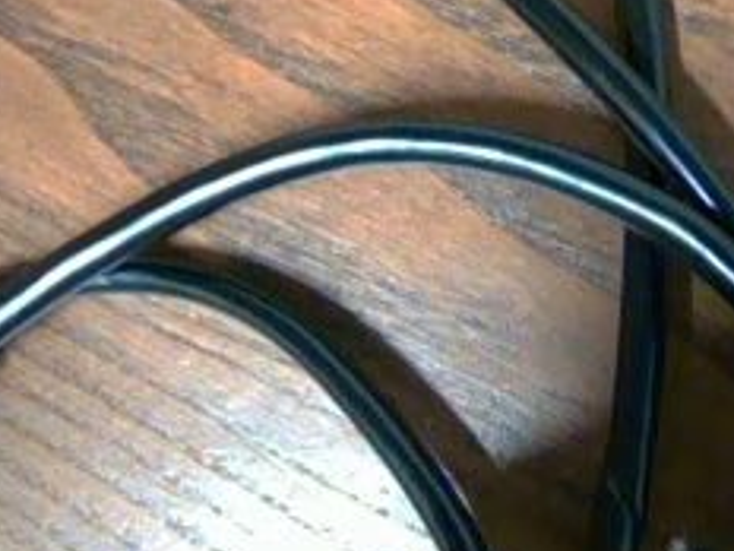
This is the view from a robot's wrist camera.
depth reading for the point at 495,283: 0.107 meters.
depth reading for the point at 425,223: 0.110 meters.
depth reading for the point at 722,463: 0.099 meters.
depth reading for the point at 45,4: 0.125 meters.
depth reading for the point at 567,505: 0.103 meters.
depth reading for the point at 194,267: 0.115 meters.
